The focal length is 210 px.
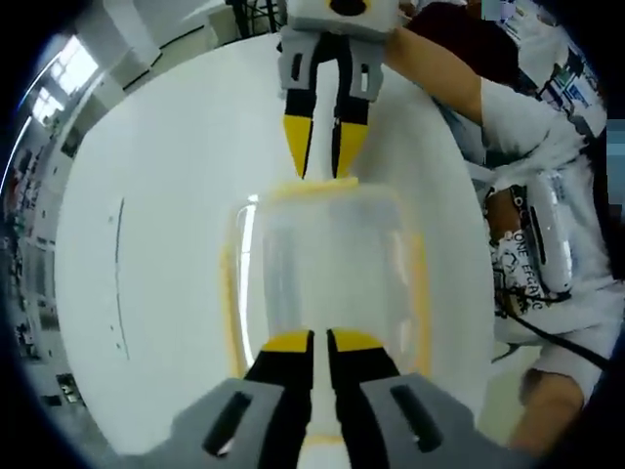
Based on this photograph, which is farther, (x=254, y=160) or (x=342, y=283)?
(x=254, y=160)

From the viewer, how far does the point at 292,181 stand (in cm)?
23.2

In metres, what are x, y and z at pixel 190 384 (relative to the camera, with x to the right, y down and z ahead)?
(-0.169, 0.203, 0.180)

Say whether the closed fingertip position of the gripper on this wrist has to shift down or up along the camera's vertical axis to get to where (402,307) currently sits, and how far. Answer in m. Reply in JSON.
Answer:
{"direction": "down", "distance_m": 0.028}

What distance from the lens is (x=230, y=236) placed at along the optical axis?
0.22m

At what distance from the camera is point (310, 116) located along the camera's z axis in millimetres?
134

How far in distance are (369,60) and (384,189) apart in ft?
0.47

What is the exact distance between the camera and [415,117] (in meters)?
0.25

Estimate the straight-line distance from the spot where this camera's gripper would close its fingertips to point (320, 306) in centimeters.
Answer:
8.0

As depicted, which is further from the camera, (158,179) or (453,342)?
(158,179)

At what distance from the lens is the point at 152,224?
0.23 m

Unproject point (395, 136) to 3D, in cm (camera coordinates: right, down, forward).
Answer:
(10.7, -13.1, 24.2)

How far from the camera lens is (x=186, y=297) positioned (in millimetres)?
207

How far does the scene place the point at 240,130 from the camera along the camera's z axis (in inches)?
10.04

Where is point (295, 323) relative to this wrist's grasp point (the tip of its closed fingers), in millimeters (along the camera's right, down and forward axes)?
(-20, 43, 73)

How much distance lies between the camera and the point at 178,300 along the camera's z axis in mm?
206

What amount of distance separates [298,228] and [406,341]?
0.570 ft

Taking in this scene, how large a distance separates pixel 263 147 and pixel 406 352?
11.91 inches

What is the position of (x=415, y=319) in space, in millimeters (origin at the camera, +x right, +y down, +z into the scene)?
(108, 93, 193)

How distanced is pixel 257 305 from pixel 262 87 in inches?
13.11

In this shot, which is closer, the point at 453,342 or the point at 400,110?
the point at 453,342

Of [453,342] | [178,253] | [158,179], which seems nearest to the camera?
[453,342]

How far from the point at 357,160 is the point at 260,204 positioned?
127 mm

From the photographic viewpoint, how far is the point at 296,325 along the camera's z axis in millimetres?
197

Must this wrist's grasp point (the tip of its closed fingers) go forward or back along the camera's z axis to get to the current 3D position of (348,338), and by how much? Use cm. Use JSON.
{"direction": "back", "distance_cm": 3.2}

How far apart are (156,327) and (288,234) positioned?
0.23 meters

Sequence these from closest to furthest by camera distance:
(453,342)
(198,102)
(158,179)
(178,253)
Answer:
(453,342), (178,253), (158,179), (198,102)
